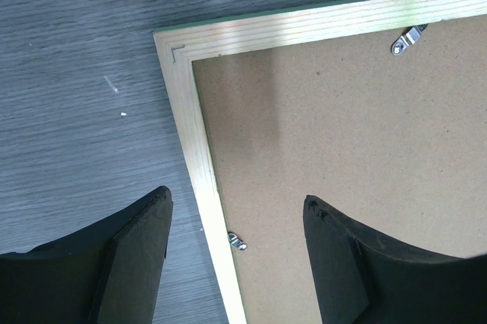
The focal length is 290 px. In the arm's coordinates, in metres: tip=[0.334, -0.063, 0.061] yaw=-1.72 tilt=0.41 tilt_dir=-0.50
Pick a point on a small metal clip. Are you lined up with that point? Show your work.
Small metal clip: pixel (408, 38)
Going straight down, the gripper lands at: (228, 157)
Gap right in the picture ≈ 0.101 m
Gap up in the picture ≈ 0.072 m
Picture right, in the arm's axes = (cos(yaw), sin(yaw)) = (cos(-1.72), sin(-1.72)) = (-0.149, -0.989)
Picture up, in the arm's axes = (-sin(yaw), cos(yaw)) = (0.989, -0.149)
Move = gap right × picture right + gap up × picture up = 0.101 × (-0.149, -0.989) + 0.072 × (0.989, -0.149) = (0.056, -0.111) m
Goal = tip + move = (0.334, -0.063) + (0.056, -0.111) = (0.390, -0.174) m
Distance to move = √(0.056² + (-0.111)²) = 0.124 m
Lined up (within 0.02 m)? 0.124 ≥ 0.02, so no
